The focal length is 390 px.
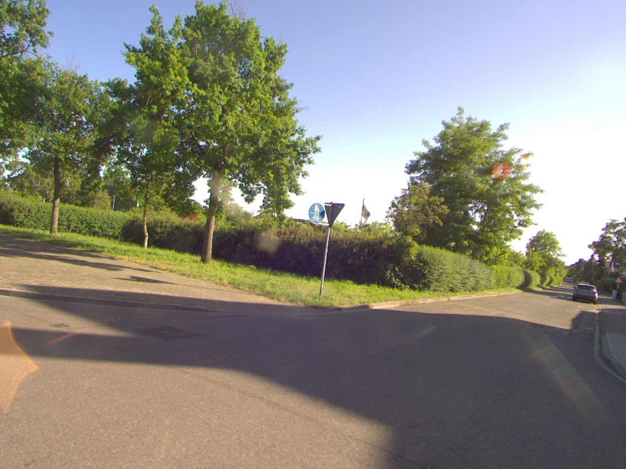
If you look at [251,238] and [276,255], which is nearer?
[276,255]

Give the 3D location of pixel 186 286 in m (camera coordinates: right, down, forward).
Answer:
(-3.60, 1.41, 10.92)

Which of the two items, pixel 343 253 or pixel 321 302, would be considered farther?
pixel 343 253

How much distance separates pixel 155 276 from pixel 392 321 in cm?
726

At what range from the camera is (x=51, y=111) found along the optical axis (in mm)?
19475

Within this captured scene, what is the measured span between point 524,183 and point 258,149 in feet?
71.2

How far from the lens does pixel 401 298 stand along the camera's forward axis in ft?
48.6

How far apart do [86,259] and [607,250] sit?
72860 millimetres

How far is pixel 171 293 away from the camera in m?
9.35

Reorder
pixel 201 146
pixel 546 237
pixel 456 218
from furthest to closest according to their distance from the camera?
pixel 546 237 → pixel 456 218 → pixel 201 146

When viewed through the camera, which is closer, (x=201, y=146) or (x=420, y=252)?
(x=201, y=146)

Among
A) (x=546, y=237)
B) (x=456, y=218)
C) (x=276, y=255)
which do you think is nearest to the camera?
(x=276, y=255)

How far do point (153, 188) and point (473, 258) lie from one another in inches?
778

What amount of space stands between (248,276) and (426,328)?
7.07 m

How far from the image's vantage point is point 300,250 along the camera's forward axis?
67.5 ft

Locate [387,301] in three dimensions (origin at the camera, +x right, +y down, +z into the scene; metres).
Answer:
(2.65, 2.30, 13.59)

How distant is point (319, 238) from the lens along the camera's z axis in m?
21.7

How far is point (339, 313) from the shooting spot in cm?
1044

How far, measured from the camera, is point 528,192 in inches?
1040

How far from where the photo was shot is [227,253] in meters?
23.2

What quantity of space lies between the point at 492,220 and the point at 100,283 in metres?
27.0

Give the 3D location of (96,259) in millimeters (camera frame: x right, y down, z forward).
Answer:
(-7752, 857, 13822)

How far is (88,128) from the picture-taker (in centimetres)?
2275
